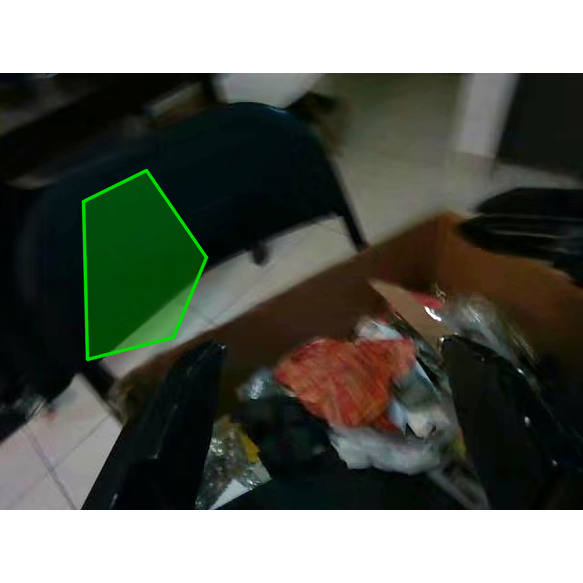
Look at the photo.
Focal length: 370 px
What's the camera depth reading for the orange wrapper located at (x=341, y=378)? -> 39.8 cm
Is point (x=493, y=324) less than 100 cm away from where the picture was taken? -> yes
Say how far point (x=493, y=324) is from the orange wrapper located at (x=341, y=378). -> 21.4 cm
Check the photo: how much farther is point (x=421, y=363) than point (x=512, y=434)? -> 40.1 cm
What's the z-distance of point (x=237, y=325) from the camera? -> 43.8 cm
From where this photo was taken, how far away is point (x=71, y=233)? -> 40.5 cm
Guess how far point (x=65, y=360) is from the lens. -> 43.3 cm
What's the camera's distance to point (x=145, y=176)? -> 42.9 cm
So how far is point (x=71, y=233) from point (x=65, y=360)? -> 14.7 cm
